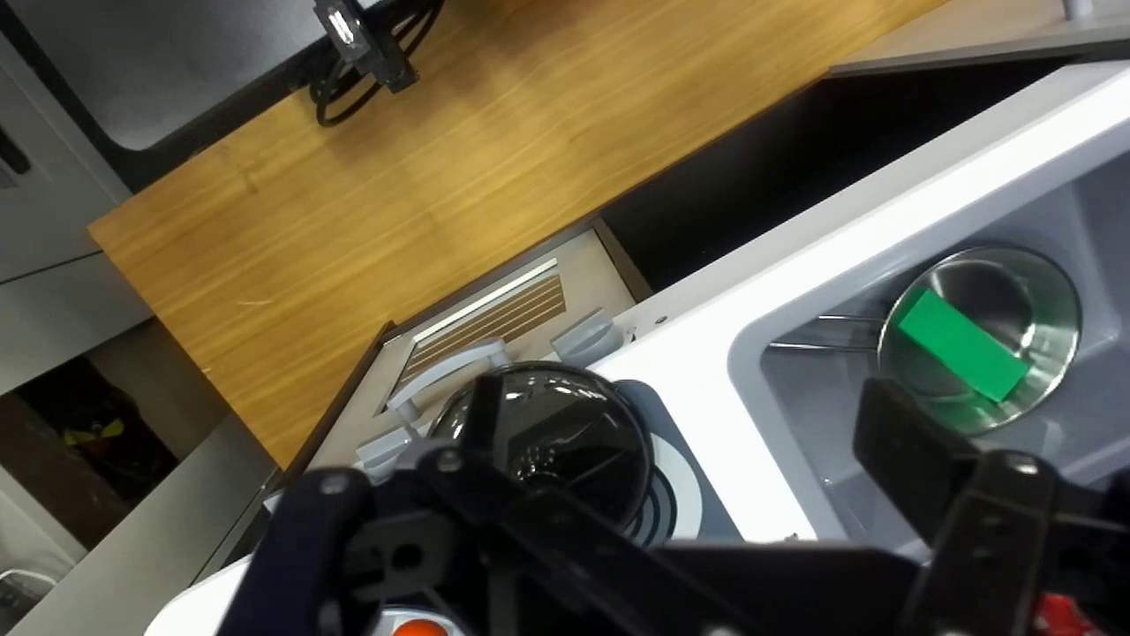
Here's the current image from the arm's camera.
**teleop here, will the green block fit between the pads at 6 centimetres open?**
Yes.

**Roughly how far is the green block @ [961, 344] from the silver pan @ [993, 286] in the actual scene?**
Approximately 4.2 centimetres.

